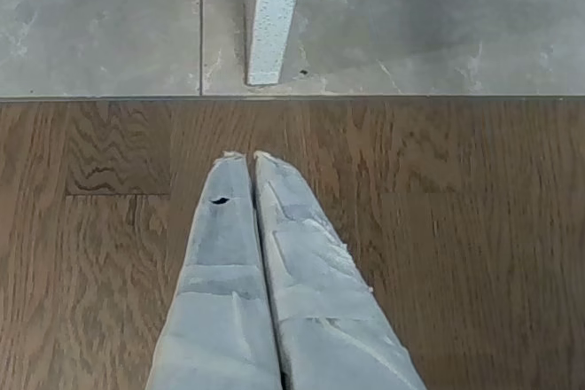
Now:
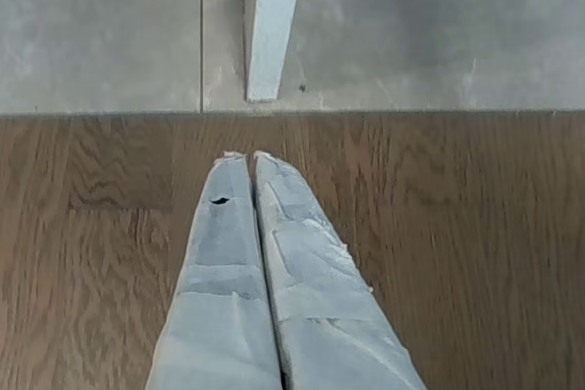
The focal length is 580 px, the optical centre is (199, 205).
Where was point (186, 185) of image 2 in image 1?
[184, 171]
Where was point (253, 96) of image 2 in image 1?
[254, 80]
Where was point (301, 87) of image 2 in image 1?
[303, 71]
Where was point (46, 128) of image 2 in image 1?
[42, 111]
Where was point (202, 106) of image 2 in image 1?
[201, 90]
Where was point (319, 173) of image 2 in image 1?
[320, 159]
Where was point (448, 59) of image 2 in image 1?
[453, 43]
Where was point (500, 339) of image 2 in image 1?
[501, 329]
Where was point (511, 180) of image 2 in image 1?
[516, 167]
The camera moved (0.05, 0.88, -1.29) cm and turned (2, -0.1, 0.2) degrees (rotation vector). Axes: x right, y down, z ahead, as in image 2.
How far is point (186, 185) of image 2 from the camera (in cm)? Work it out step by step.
Match in image 1: (184, 171)
Lens distortion: small
Corrected for the turn = (184, 171) rotated by (-2, 0.1, -0.2) degrees = (185, 191)
Shift in y = 191 - 185 = 6 px, too small to triangulate
Estimated depth ≈ 75.3 cm
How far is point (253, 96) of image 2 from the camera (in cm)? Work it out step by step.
Match in image 1: (254, 80)
Lens distortion: small
Corrected for the turn = (254, 80) rotated by (-2, 0.1, -0.2) degrees = (254, 101)
Shift in y = 101 - 96 = 5 px, too small to triangulate
Estimated depth ≈ 77.4 cm
